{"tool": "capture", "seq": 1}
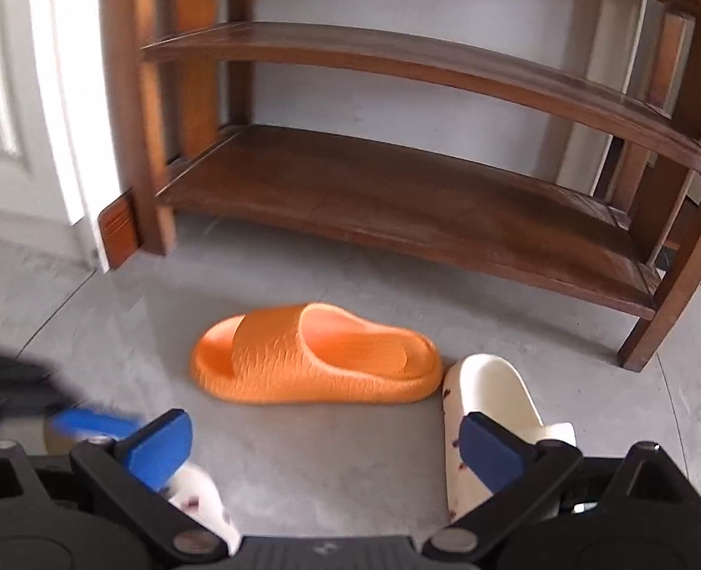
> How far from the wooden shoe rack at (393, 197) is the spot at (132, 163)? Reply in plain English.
Around 32.7 cm, point to point.
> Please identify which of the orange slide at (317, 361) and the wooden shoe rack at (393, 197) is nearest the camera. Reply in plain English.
It's the orange slide.
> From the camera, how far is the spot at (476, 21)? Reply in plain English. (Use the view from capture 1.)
The camera is 55.3 cm from the spot at (476, 21).
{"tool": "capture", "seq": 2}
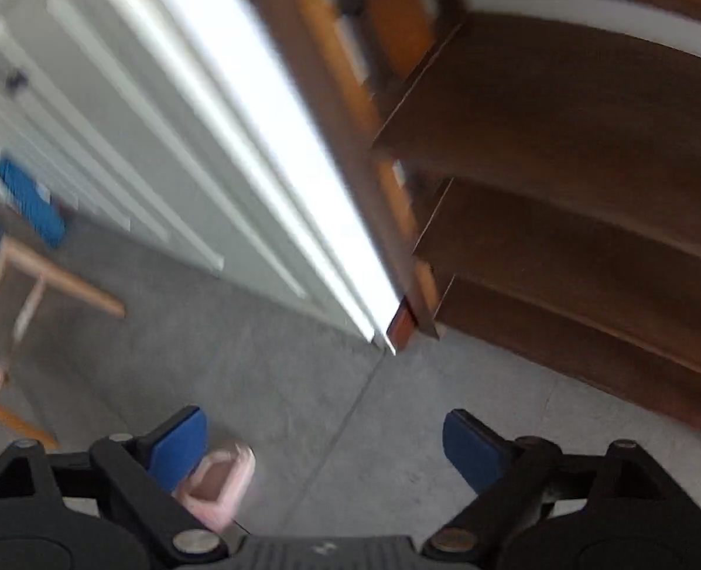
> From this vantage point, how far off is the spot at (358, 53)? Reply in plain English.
It's about 38.6 cm away.
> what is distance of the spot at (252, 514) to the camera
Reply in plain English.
About 69.4 cm from the camera.
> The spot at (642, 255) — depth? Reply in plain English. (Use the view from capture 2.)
Close to 43.4 cm.
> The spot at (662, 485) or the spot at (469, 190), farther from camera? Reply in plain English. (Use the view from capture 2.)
That would be the spot at (469, 190).
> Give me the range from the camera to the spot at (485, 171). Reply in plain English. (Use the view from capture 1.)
Somewhere near 64.6 cm.
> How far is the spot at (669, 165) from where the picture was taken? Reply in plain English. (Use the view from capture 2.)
It's 28.1 cm away.
